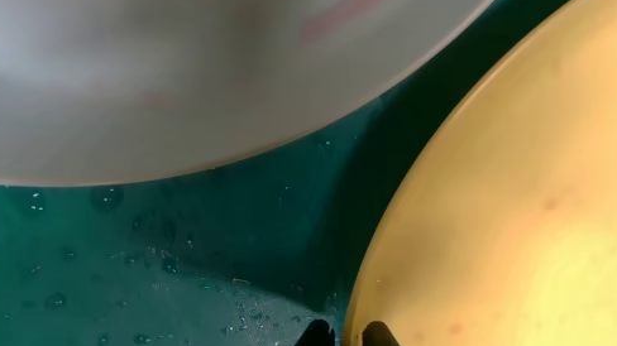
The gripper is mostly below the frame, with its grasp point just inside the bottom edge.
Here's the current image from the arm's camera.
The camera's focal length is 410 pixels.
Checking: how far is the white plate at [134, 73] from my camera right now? 8.1 centimeters
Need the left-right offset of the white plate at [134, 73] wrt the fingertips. 4.2 centimeters left
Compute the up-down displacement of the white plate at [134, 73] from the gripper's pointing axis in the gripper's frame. 5.8 centimeters up
